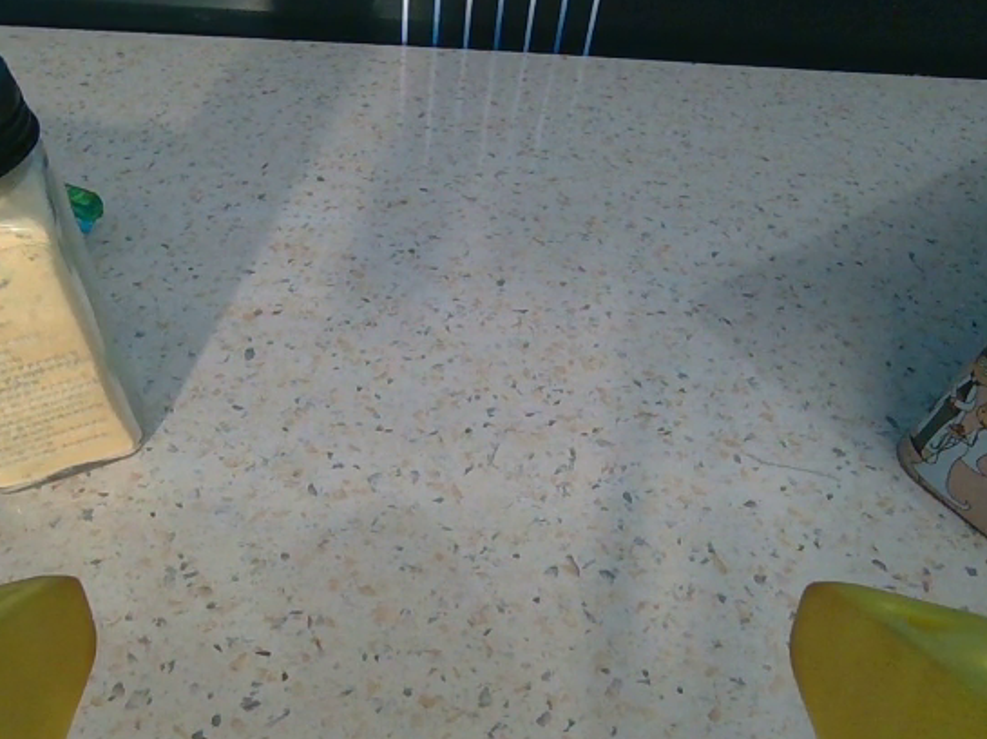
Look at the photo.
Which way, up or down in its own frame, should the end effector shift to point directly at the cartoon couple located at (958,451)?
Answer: Down
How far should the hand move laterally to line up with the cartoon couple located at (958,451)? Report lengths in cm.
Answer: Right 14.7 cm
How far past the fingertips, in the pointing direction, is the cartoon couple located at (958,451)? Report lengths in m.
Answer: Approximately 0.100 m
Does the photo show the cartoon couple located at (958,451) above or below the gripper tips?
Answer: Above
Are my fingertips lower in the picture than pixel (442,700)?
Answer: No
